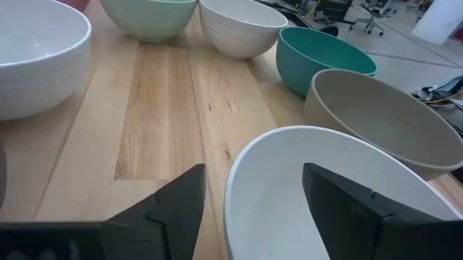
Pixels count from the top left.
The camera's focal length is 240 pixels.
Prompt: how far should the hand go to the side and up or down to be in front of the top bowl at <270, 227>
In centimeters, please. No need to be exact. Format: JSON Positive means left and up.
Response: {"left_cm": -2, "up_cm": -7}

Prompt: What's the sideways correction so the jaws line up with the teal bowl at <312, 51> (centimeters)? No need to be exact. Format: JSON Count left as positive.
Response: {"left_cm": -13}

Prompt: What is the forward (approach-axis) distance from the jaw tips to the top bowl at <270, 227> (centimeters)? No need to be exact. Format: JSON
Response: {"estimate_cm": 4}

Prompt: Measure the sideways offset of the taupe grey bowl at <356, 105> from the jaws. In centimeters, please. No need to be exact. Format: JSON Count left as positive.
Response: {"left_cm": -14}

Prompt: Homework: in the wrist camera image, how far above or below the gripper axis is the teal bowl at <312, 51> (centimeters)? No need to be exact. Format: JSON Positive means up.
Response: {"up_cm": 4}

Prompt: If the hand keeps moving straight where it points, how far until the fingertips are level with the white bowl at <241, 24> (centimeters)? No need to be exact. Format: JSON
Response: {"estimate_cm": 27}

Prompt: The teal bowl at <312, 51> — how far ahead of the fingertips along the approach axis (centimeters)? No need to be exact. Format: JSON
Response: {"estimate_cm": 33}

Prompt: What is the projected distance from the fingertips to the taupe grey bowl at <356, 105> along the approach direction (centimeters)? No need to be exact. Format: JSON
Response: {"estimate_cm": 18}

